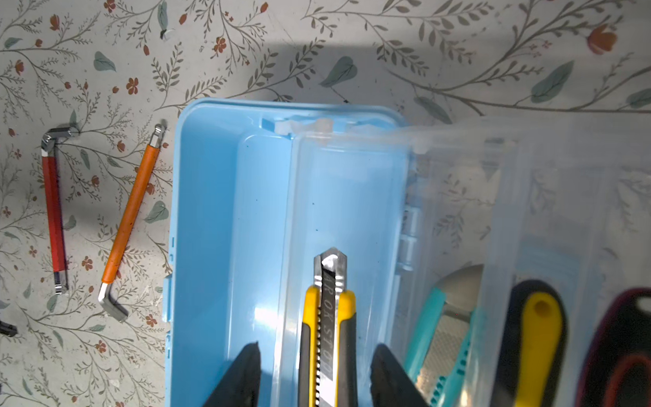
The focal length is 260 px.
Now determine: the point at (x=75, y=375) or the point at (x=602, y=66), which is farther from the camera?
A. the point at (x=602, y=66) B. the point at (x=75, y=375)
B
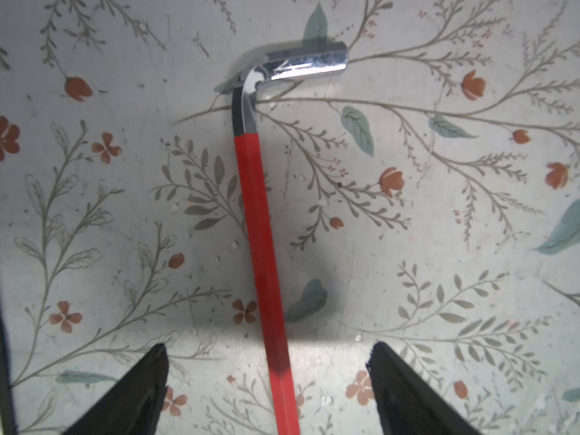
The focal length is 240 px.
Now determine: the point at (x=147, y=364) or the point at (x=550, y=396), which is farther from the camera?
A. the point at (x=147, y=364) B. the point at (x=550, y=396)
B
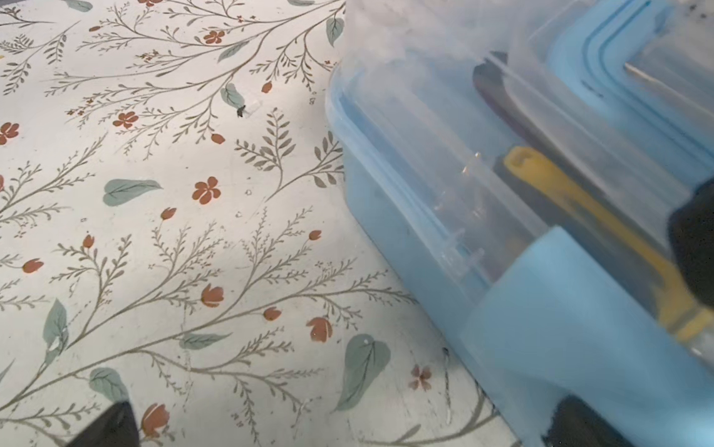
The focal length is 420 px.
Now determine: the point at (x=706, y=434) or the point at (x=332, y=259), which is farther from the camera?
A. the point at (x=706, y=434) B. the point at (x=332, y=259)
B
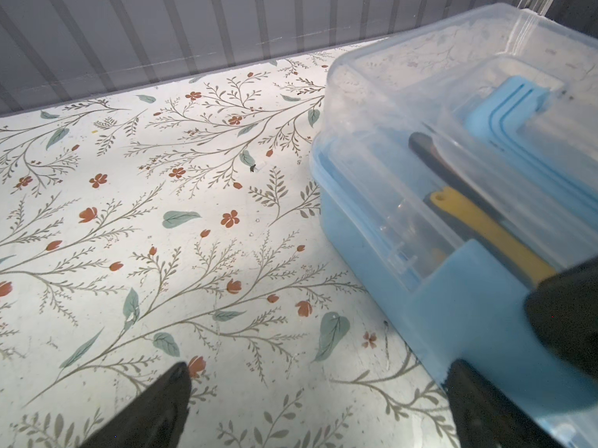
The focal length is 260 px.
Now determine: the point at (x=81, y=116) or the point at (x=160, y=353), which is farther from the camera?
A. the point at (x=81, y=116) B. the point at (x=160, y=353)
A
